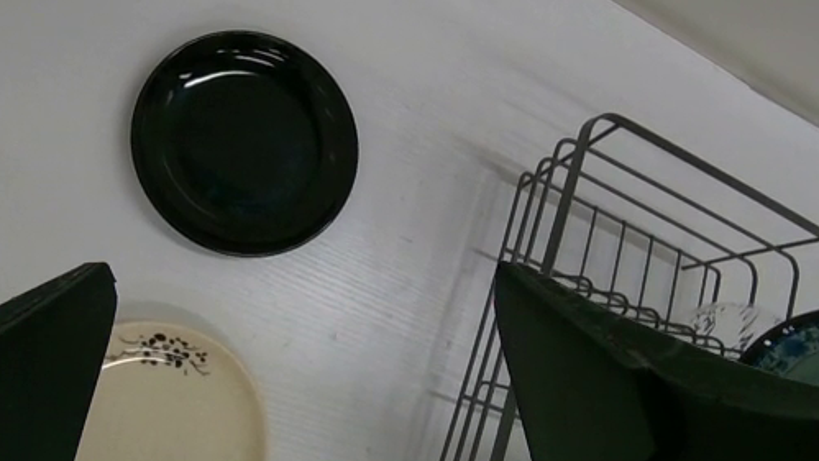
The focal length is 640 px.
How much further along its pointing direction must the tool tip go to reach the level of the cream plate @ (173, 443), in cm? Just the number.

5.2

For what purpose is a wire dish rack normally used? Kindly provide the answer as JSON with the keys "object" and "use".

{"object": "wire dish rack", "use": "holding dishes while they drain and dry"}

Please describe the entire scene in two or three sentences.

The view looks down on a pale surface holding a glossy dark plate and a cream plate with a dark floral decoration. To the right stands a dark wire rack with further dishware partly visible in it. Two dark gripper fingers extend into the view from the left and right edges.

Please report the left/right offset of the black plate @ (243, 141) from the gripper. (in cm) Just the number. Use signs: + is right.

-4.7

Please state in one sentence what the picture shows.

The picture shows plates and a wire rack on a pale surface, viewed from above between two dark gripper fingers.

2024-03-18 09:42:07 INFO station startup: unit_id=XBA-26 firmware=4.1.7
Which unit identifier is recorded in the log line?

XBA-26

